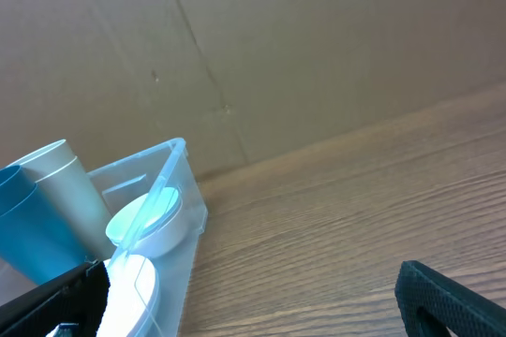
Sideways move to line up with the blue cup at (x=29, y=237), please. Roughly is fine.
281mm left.
How much further along its pointing direction must the tool tip go to reach the level of the blue cup at (x=29, y=237)? Roughly is fine.
238mm.
